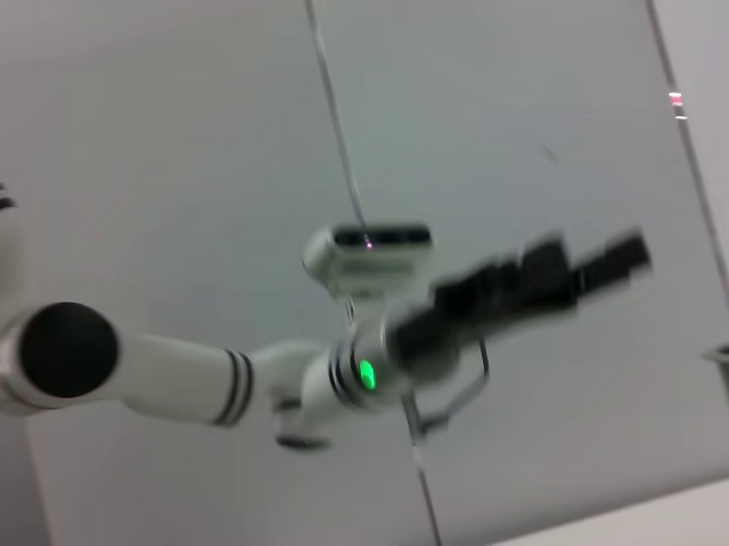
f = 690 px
From the viewpoint of this photo, pixel x=67, y=90 is 73.7cm away.
As for pixel x=162, y=385 and pixel x=195, y=317, the farther away is pixel x=195, y=317.
The distance from the camera to pixel x=250, y=432 is 72.4cm.
In this image, the depth of pixel x=216, y=48 is roughly 76.2cm.
The segment joining pixel x=604, y=112 and pixel x=216, y=48 has a length of 44.4cm.
Pixel x=524, y=17 appears at a camera distance of 80.4cm.
